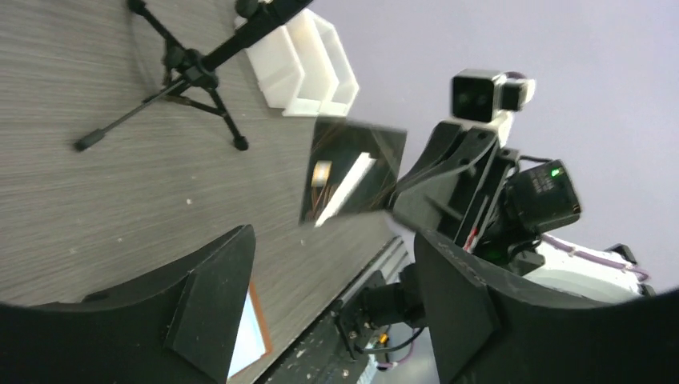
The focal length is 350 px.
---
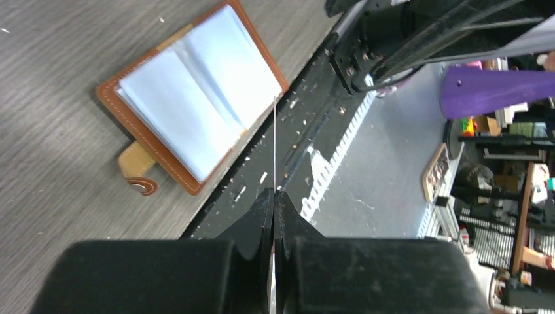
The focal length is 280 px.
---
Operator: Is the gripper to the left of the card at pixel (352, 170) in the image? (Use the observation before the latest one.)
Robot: Yes
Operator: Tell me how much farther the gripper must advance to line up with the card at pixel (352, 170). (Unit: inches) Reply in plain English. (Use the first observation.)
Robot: Looks like 2.2 inches.
